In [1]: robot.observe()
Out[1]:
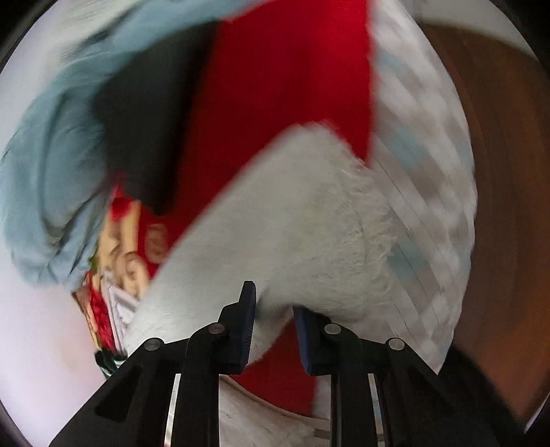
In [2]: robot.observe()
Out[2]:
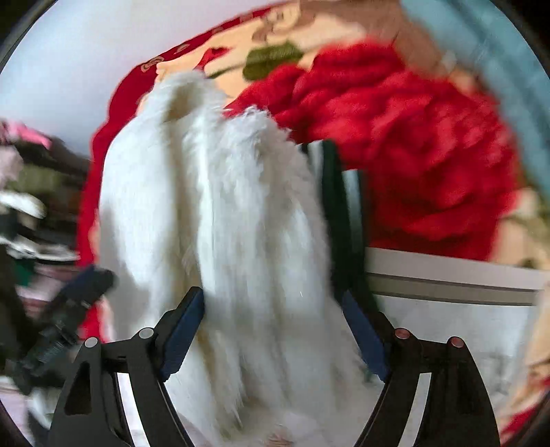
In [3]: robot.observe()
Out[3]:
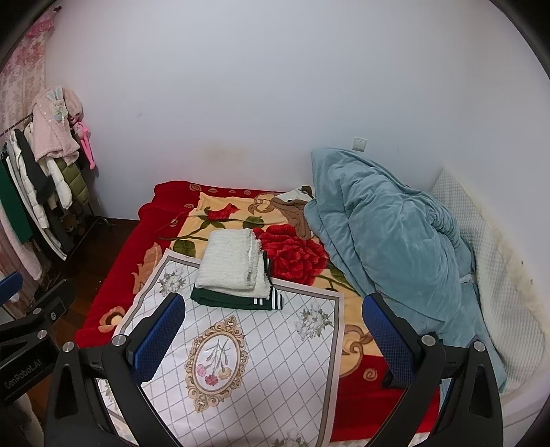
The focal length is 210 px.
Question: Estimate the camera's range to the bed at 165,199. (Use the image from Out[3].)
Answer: Its depth is about 137.8 centimetres.

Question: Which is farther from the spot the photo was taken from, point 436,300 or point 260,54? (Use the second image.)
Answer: Point 260,54 lies farther out.

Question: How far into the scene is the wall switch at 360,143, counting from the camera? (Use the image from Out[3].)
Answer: The depth is 119.1 centimetres.

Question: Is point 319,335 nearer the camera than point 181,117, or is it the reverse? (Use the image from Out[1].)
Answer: Point 319,335 is in front.

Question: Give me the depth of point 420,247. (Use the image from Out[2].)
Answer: 15.7 centimetres or so.

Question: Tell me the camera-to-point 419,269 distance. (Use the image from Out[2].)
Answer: 15.5 centimetres.

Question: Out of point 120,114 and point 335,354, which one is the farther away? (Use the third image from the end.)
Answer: Probably point 120,114.

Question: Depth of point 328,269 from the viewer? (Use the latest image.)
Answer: Looks like 104.8 centimetres.

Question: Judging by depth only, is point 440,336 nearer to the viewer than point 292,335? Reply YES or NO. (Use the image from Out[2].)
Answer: NO

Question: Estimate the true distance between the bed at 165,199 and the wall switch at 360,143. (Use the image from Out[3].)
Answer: ~140.7 centimetres

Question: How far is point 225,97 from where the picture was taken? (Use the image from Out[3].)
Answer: Maybe 98.8 centimetres.

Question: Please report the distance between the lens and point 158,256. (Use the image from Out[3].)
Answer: Approximately 102.8 centimetres.

